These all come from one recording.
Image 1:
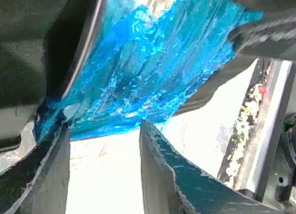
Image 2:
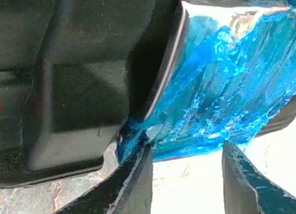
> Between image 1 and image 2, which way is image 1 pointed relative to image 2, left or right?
right
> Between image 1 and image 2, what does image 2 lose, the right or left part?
right
